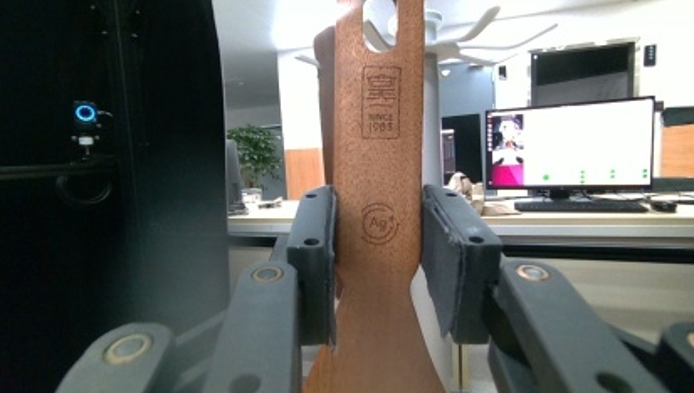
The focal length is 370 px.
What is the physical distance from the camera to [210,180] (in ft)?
4.365

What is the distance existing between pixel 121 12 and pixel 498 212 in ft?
5.121

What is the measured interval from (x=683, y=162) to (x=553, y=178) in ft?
7.596

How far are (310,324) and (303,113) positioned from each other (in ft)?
14.874

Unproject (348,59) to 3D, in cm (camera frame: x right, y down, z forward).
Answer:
(0.0, -3.9, 10.4)

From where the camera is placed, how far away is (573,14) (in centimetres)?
362.0

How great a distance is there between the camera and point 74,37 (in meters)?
1.265

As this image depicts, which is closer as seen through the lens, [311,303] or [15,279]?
[311,303]

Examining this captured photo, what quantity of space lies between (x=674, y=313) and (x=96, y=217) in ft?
6.739

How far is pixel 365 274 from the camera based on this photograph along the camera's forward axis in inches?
3.85

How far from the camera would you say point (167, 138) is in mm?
1365

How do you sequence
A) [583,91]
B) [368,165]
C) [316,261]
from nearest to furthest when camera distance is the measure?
[316,261] → [368,165] → [583,91]

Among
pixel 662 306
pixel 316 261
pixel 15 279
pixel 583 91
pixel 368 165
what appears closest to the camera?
pixel 316 261

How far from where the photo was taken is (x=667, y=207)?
4.139ft

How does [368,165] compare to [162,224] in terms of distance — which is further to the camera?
[162,224]

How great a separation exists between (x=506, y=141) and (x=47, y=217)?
5.683ft

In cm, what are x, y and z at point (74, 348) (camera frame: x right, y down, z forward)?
(-95.7, 53.5, 126.8)

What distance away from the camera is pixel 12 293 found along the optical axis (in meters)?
1.102

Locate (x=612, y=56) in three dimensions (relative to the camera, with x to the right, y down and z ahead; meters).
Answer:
(2.702, -1.429, 3.694)

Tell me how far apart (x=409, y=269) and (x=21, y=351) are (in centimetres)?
152.9

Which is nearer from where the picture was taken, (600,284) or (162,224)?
(600,284)

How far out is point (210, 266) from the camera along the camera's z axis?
4.396 ft

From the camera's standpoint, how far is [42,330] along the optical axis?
3.865 ft
